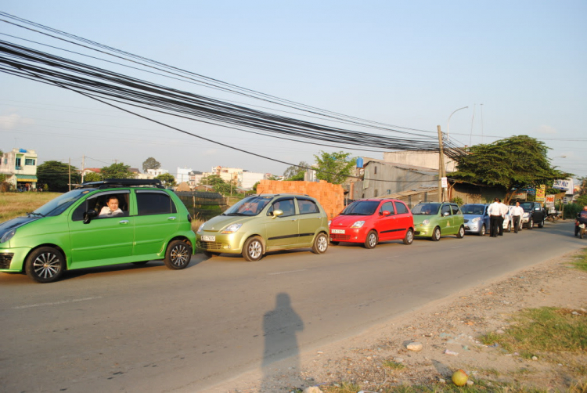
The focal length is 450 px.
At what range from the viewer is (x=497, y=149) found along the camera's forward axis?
38.4 metres

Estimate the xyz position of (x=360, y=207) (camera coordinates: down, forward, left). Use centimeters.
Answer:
(42, 1652, -247)

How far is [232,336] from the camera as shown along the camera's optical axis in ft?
18.0

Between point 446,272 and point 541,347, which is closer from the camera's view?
point 541,347

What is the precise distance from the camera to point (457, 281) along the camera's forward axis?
9.67 metres

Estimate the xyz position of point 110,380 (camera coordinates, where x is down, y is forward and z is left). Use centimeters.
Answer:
(167, 409, 167)

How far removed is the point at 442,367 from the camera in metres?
4.56

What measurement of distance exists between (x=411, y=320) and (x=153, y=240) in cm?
557

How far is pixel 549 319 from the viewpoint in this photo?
625 cm

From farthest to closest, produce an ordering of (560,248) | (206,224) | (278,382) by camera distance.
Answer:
(560,248)
(206,224)
(278,382)

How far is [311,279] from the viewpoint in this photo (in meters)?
9.29

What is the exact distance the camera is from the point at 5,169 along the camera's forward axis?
68375mm

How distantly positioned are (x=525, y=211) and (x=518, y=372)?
31520 mm

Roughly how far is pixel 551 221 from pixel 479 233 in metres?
29.4

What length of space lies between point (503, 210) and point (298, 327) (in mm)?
20073

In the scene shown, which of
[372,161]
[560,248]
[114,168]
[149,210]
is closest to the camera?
[149,210]

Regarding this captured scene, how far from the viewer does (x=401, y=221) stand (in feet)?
55.5

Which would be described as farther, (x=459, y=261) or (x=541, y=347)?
(x=459, y=261)

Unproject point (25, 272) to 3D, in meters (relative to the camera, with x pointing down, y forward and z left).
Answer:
(1.30, 7.71, 4.61)

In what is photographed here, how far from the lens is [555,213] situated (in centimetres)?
4569

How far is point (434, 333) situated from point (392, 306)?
5.00 feet

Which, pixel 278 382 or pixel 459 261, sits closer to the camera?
pixel 278 382

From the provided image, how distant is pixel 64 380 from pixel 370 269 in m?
7.90
